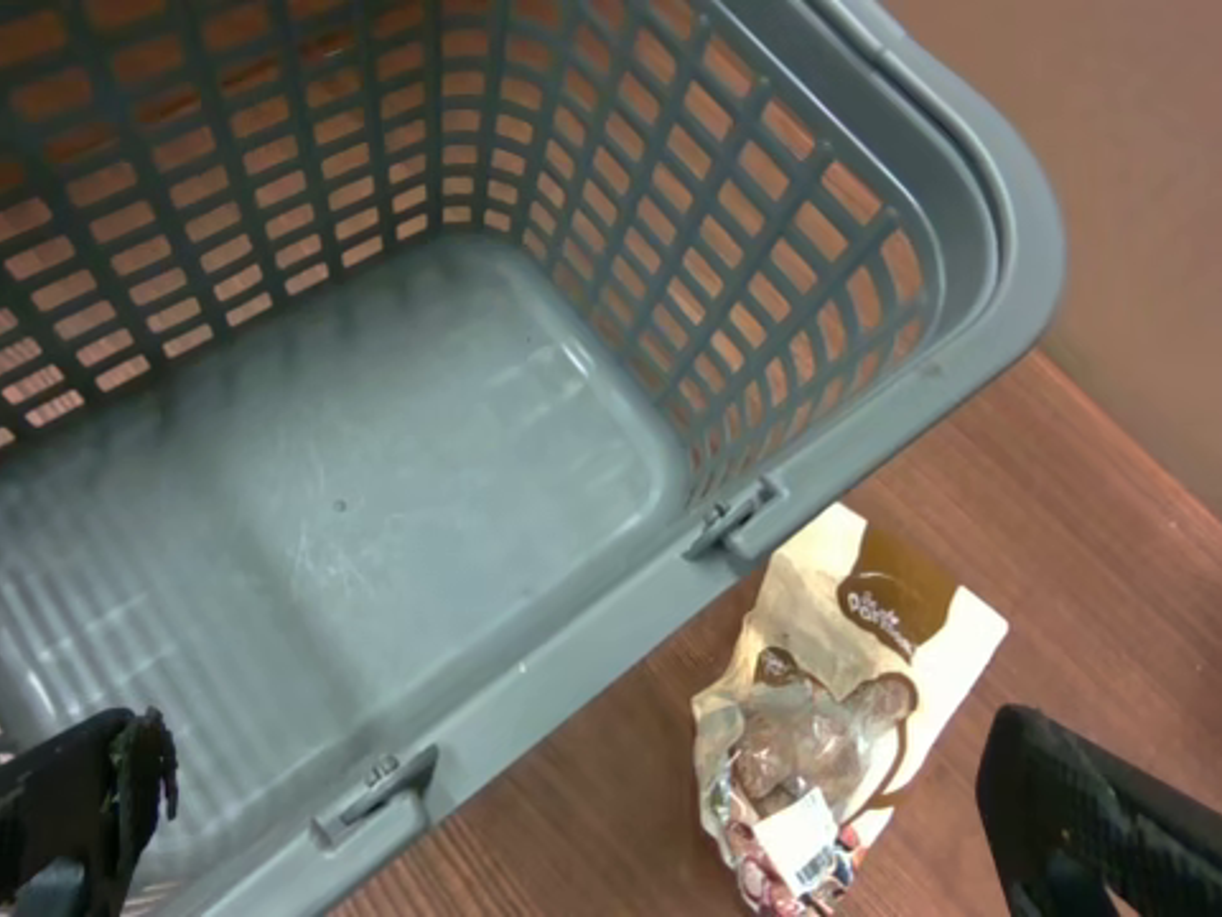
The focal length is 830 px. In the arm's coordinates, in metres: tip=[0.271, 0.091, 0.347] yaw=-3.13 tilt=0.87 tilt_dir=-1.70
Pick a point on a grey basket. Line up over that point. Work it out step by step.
Grey basket: pixel (344, 334)
Where the gripper would land: (497, 780)
Offset right in the image ≈ -0.078 m
Offset up in the image ≈ 0.247 m
Image right, in the arm's axes = (cos(yaw), sin(yaw)) = (cos(-3.13), sin(-3.13)) = (-1.000, -0.012)
Image up, in the arm's axes = (-sin(yaw), cos(yaw)) = (0.012, -1.000)
Move = offset right * image right + offset up * image up = -0.078 * (-1.000, -0.012) + 0.247 * (0.012, -1.000) = (0.081, -0.246) m
Goal = tip + move = (0.271, 0.091) + (0.081, -0.246) = (0.352, -0.155) m
Length of the move = sqrt(0.081^2 + (-0.246)^2) = 0.259 m
Lined up already (within 0.02 m)? 0.259 >= 0.02, so no
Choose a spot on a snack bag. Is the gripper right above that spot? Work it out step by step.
Snack bag: pixel (869, 638)
Where the gripper would land: (497, 780)
Offset right in the image ≈ 0.217 m
Offset up in the image ≈ 0.082 m
Image right, in the arm's axes = (cos(yaw), sin(yaw)) = (cos(-3.13), sin(-3.13)) = (-1.000, -0.012)
Image up, in the arm's axes = (-sin(yaw), cos(yaw)) = (0.012, -1.000)
Move = offset right * image right + offset up * image up = 0.217 * (-1.000, -0.012) + 0.082 * (0.012, -1.000) = (-0.216, -0.085) m
Goal = tip + move = (0.271, 0.091) + (-0.216, -0.085) = (0.055, 0.006) m
Length of the move = sqrt((-0.216)^2 + (-0.085)^2) = 0.232 m
Lined up (within 0.02 m)? 0.232 >= 0.02, so no
